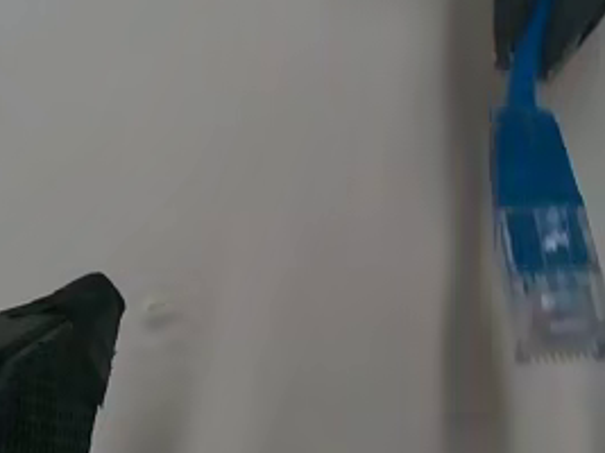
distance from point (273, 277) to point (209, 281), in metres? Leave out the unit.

0.013

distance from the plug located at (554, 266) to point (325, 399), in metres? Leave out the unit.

0.063

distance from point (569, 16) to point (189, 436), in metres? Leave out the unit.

0.096

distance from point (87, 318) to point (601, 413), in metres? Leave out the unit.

0.096

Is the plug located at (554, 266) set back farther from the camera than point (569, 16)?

no

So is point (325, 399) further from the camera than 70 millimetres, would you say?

yes

